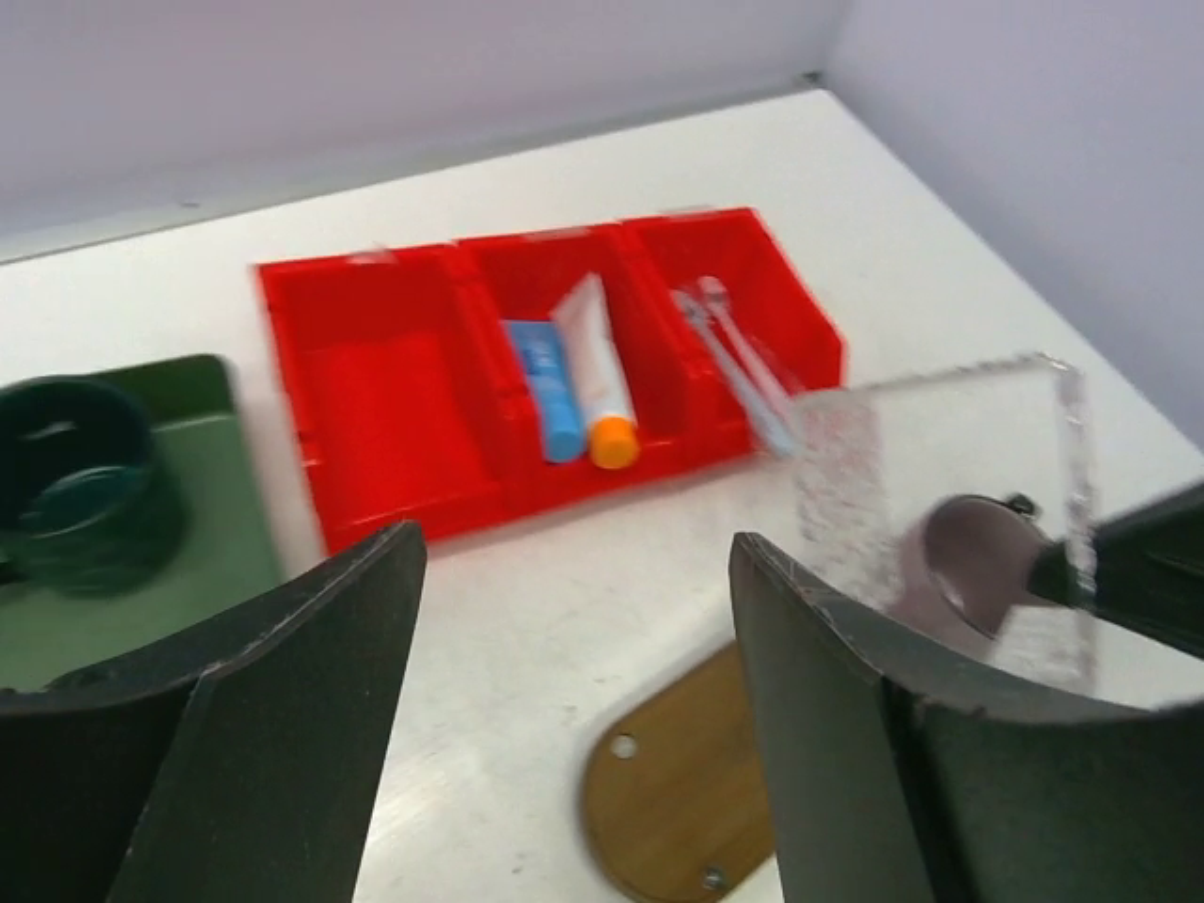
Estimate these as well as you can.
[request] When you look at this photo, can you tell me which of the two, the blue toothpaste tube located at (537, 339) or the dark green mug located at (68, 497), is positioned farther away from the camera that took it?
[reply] the blue toothpaste tube
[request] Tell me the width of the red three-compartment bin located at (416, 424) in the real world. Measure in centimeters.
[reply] 18.1 cm
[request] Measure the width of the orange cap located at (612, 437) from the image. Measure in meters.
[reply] 0.028 m
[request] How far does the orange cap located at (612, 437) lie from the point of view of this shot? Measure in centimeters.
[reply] 43.5 cm
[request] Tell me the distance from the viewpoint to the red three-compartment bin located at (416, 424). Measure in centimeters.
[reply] 48.2 cm
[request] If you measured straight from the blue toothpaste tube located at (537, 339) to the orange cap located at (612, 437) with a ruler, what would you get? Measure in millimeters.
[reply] 116 mm
